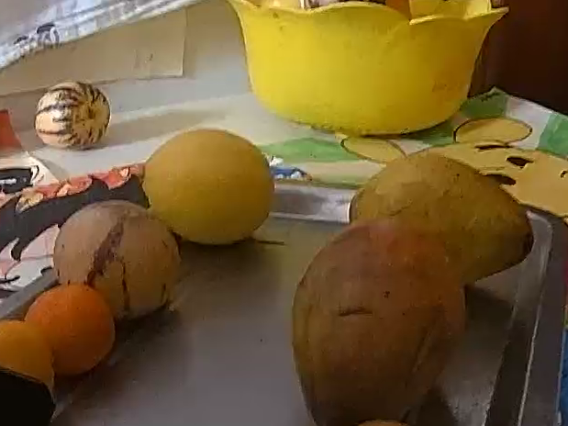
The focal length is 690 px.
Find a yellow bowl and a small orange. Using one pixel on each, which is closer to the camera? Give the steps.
Yellow bowl: at (345, 67), depth ≈ 43.5 cm
Small orange: at (75, 315), depth ≈ 21.4 cm
Comparison: 21.4 < 43.5
Answer: small orange
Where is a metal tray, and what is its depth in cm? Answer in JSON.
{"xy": [197, 390], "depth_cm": 22.0}
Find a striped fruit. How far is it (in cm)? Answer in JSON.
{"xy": [75, 108], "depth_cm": 42.0}
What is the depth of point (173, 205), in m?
0.299
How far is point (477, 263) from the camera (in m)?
0.261
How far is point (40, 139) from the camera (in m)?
0.465
